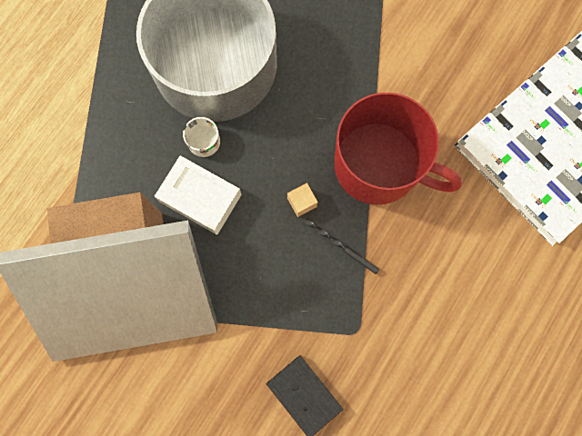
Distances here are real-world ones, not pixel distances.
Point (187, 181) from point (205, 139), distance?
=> about 2 inches
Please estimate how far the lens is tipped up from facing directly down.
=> about 11 deg
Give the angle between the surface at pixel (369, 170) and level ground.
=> about 0 deg
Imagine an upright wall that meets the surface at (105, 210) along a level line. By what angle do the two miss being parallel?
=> about 90 deg
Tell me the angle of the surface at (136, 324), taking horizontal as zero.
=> about 51 deg
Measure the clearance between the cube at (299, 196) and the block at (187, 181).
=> about 2 inches
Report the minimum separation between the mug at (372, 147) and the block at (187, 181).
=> about 4 inches
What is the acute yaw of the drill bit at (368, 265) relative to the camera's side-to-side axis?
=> about 36 deg
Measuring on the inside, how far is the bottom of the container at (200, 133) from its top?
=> about 1 inch
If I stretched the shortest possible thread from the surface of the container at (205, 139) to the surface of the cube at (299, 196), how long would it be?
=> about 3 inches
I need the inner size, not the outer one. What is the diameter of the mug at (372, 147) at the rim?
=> about 4 inches
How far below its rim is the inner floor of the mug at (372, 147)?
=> about 3 inches
